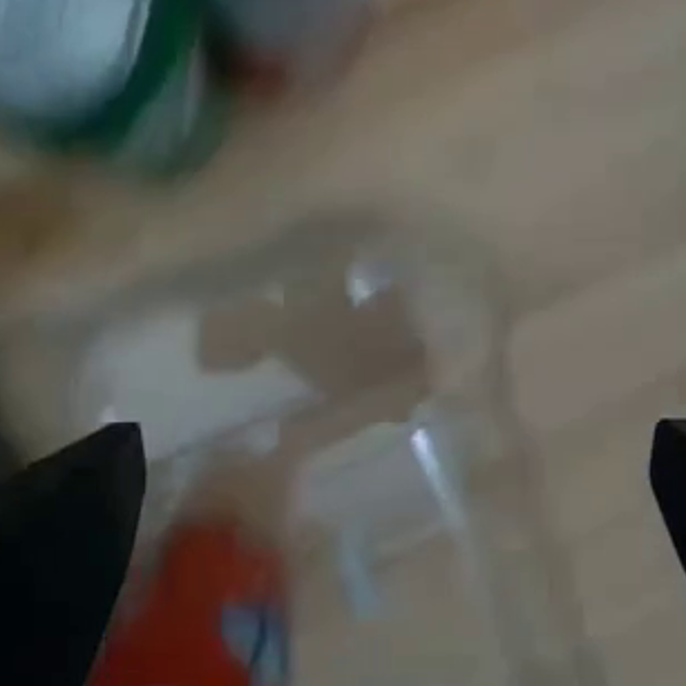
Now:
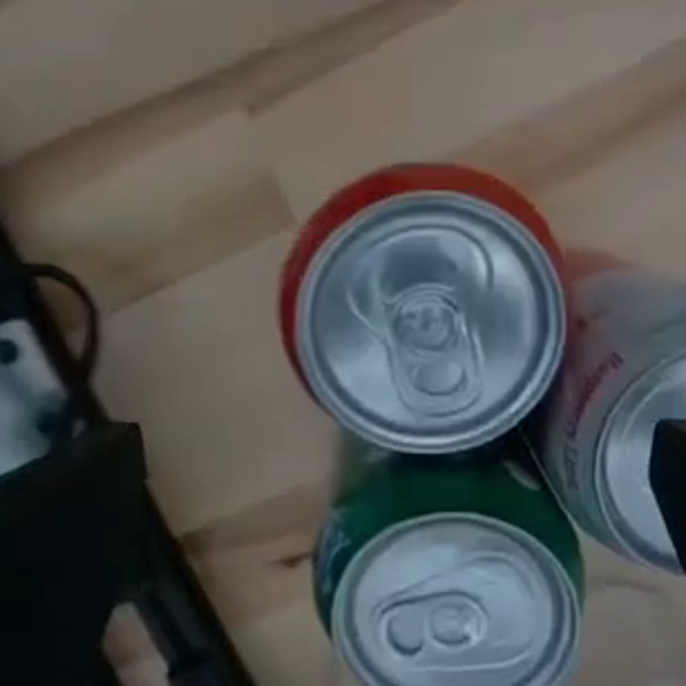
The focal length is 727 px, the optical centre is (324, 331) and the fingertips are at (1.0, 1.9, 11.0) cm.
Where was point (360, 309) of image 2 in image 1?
out of view
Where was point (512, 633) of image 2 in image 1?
[87, 29]
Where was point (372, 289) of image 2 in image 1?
out of view
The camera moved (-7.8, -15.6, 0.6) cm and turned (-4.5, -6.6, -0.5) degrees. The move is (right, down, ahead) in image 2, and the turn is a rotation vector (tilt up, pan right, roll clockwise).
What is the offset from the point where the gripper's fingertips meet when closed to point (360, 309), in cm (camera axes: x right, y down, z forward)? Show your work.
Match in image 1: out of view, so can't triangulate
Depth by eye ≈ 15.4 cm
Right of the camera = (x - centre x) * depth / focal length = (360 - 324) * 15.4 / 727 = 0.8 cm
Down from the camera = (y - centre y) * depth / focal length = (309 - 331) * 15.4 / 727 = -0.5 cm
From the fingertips = (right, down, depth) - fingertips = (0.8, -0.5, 15.4) - (1.0, 1.9, 11.0) = (-0.2, -2.4, 4.4) cm
Between the fingers? no
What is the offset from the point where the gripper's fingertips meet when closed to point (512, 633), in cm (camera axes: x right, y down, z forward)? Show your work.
Match in image 1: (87, 29)
Lens distortion: small
Corrected for the turn = (87, 29) rotated by (4.5, 6.6, 0.5) degrees = (173, -32)
Parallax in y = -32 - 633 = -665 px
Pixels from centre = -32 - 331 = -363 px
Depth = (focal length * move down - pixels from centre * move ahead) / parallax = (727 * (-15.6) - (-363) * 0.6) / (-665) = (-11341.2 - (-217.8)) / (-665) = -11123.4 / (-665) = 16.7 cm
Right of the camera = (x - centre x) * depth / focal length = (512 - 324) * 16.7 / 727 = 4.3 cm
Down from the camera = (y - centre y) * depth / focal length = (633 - 331) * 16.7 / 727 = 6.9 cm
From the fingertips = (right, down, depth) - fingertips = (4.3, 6.9, 16.7) - (1.0, 1.9, 11.0) = (3.3, 5.0, 5.7) cm
Between the fingers? no
